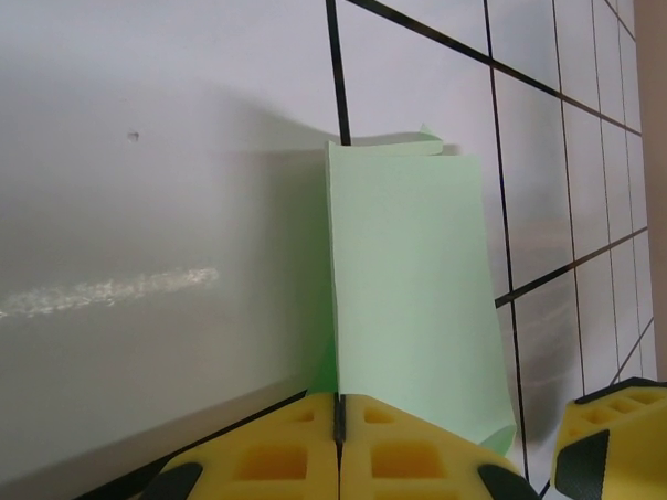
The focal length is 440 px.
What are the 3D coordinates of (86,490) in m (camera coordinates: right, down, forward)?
(-0.038, 0.037, 0.066)

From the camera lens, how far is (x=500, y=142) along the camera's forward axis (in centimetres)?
18.9

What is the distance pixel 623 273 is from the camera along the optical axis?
0.369 meters

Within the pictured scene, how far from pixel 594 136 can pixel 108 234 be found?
340mm

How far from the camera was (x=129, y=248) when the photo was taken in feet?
0.239

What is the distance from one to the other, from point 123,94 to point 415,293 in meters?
0.092

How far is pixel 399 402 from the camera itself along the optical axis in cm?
12.2

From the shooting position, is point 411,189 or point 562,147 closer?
point 411,189

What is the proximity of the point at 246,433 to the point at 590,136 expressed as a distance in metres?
0.323

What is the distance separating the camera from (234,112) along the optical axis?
0.089 m

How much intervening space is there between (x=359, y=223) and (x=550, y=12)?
0.724ft

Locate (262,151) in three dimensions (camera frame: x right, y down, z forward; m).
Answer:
(-0.015, -0.021, 0.094)

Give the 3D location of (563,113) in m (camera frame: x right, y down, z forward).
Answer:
(0.137, -0.082, 0.260)

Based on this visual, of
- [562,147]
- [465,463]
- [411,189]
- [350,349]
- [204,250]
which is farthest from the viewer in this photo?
[562,147]

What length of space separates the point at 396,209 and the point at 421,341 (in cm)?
4.1

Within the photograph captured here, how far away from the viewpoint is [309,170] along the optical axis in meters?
0.104

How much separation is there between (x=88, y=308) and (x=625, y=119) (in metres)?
0.478

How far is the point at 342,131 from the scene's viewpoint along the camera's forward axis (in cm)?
11.4

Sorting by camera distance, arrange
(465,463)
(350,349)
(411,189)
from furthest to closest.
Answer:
(411,189) > (350,349) > (465,463)

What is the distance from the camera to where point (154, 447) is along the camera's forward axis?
0.242ft

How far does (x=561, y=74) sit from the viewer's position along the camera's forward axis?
0.852ft

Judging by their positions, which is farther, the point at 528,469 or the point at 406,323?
the point at 528,469

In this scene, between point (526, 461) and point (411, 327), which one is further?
point (526, 461)
